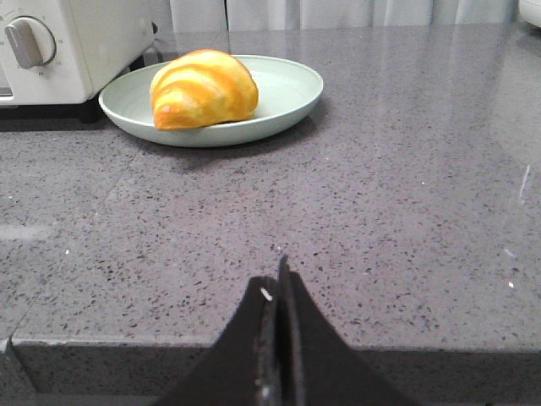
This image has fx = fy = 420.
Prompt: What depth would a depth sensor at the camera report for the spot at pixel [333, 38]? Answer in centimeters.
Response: 63.7

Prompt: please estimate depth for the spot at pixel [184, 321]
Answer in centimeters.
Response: 18.3

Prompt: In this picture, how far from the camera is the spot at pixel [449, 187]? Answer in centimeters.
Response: 26.7

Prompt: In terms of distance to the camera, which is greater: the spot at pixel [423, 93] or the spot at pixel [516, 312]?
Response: spot at pixel [423, 93]

